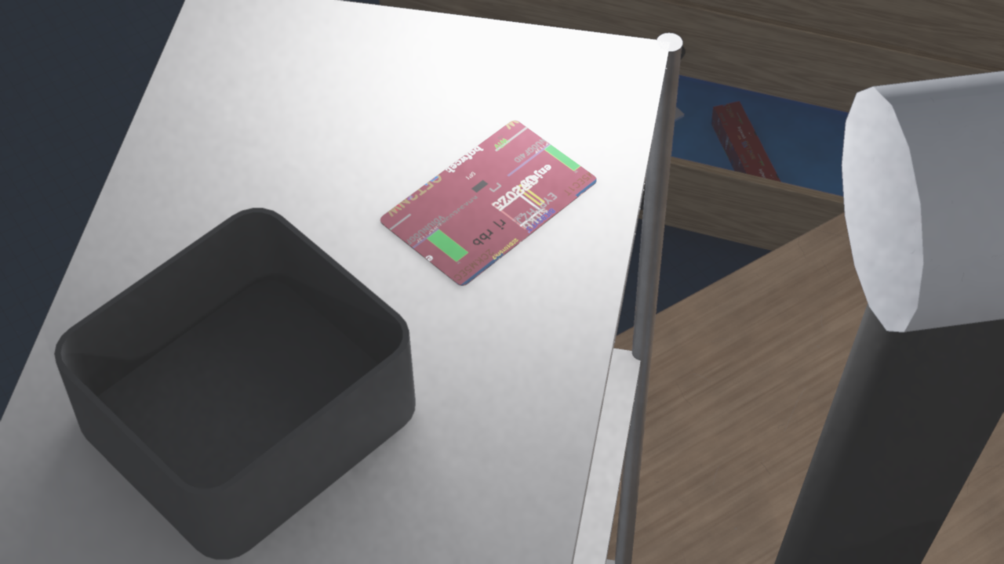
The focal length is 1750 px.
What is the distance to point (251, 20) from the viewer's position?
0.85 m

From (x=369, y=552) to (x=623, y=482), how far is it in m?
0.50

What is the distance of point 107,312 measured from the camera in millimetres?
683

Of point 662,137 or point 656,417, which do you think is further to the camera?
point 656,417

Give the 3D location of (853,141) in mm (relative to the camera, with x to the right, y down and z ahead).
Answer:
(133, -53, 663)

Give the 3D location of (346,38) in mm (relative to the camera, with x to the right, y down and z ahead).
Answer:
(-75, -117, 840)

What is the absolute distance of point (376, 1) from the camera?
2.86 m

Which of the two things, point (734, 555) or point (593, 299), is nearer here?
point (593, 299)

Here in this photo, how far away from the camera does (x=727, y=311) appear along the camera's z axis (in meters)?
1.39

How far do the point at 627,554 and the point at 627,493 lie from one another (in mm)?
83

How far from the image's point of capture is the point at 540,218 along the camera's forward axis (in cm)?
76.9

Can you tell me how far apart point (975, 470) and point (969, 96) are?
0.73 metres

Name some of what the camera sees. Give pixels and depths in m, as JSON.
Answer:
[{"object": "card", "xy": [488, 201], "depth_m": 0.775}]

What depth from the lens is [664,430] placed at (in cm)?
132.0

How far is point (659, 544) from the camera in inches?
49.59

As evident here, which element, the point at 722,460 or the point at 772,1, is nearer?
the point at 722,460

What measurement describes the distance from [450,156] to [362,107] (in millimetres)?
52

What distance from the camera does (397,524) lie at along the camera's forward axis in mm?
675
